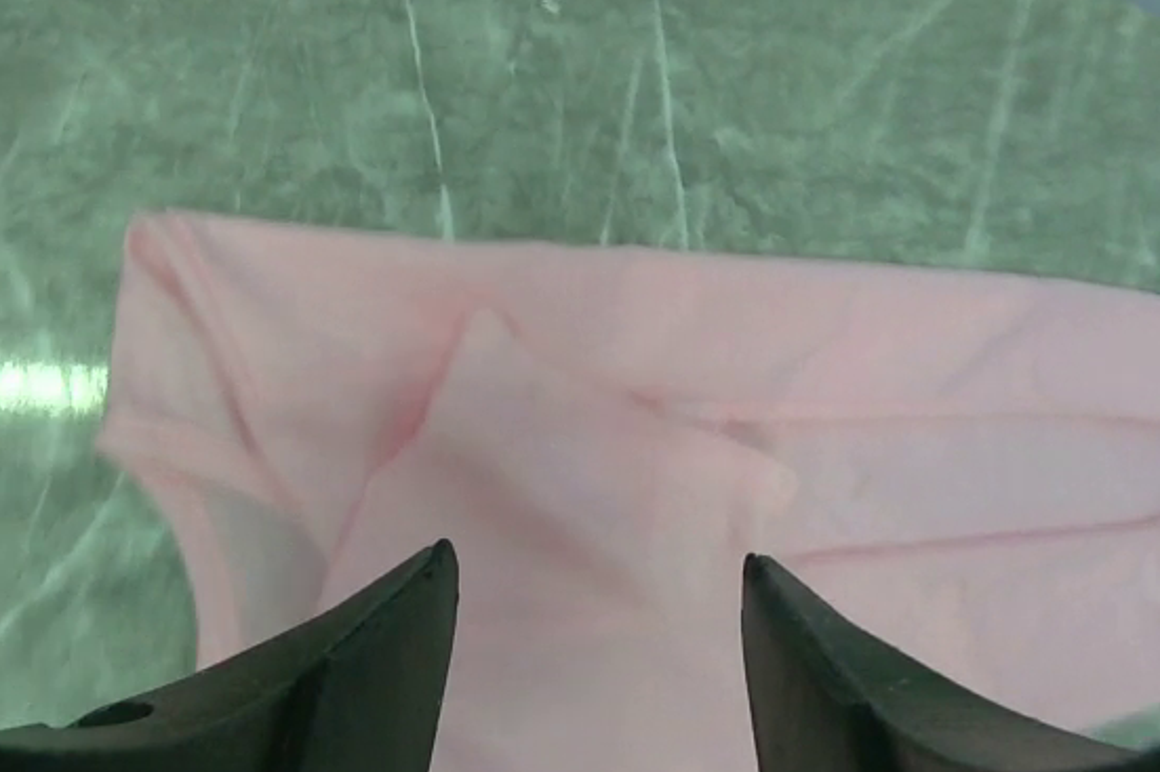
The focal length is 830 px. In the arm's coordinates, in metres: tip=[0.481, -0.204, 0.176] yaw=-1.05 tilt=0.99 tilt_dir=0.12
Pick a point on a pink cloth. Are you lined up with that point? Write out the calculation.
Pink cloth: at (954, 447)
Going straight down, the gripper lands at: (385, 519)
Gap right in the picture ~ 0.285 m
Gap up in the picture ~ 0.031 m
Picture right, in the arm's axes = (cos(yaw), sin(yaw)) = (cos(-1.05), sin(-1.05)) = (0.498, -0.867)
Picture up, in the arm's axes = (-sin(yaw), cos(yaw)) = (0.867, 0.498)
Move = gap right * picture right + gap up * picture up = 0.285 * (0.498, -0.867) + 0.031 * (0.867, 0.498) = (0.169, -0.232) m
Target = tip + move = (0.481, -0.204) + (0.169, -0.232) = (0.650, -0.436) m
Distance to move = sqrt(0.169**2 + (-0.232)**2) = 0.287 m
Lined up (within 0.02 m)? 0.287 >= 0.02, so no
